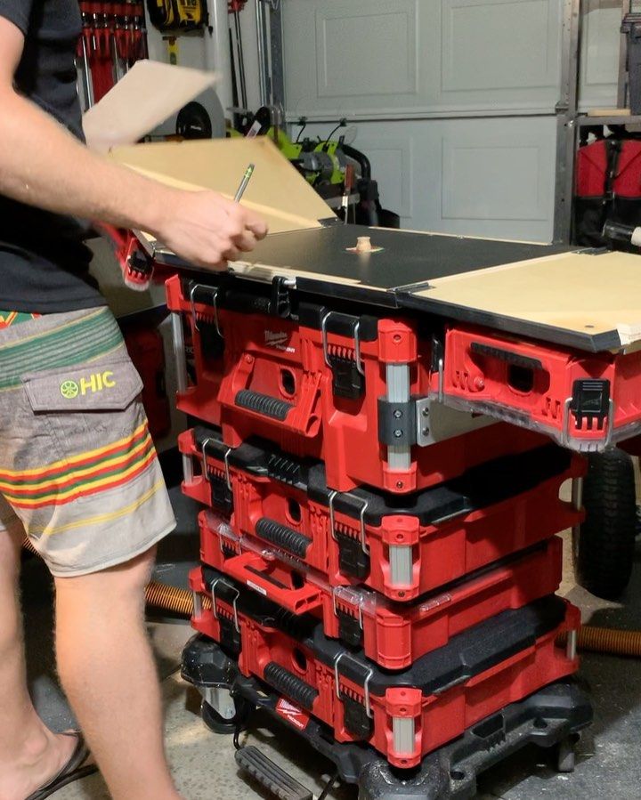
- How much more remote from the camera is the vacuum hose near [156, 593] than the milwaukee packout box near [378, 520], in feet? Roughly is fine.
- Approximately 3 ft
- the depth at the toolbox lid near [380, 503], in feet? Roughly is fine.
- Approximately 7 ft
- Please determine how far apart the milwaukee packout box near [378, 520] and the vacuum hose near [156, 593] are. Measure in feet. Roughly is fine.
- Approximately 3 ft
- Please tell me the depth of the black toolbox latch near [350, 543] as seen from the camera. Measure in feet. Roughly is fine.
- Approximately 7 ft
